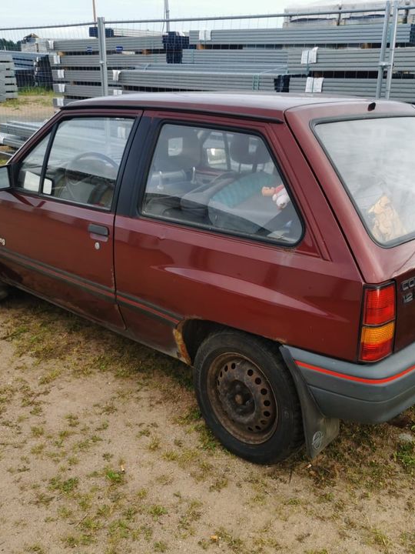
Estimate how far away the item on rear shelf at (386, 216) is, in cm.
254.3
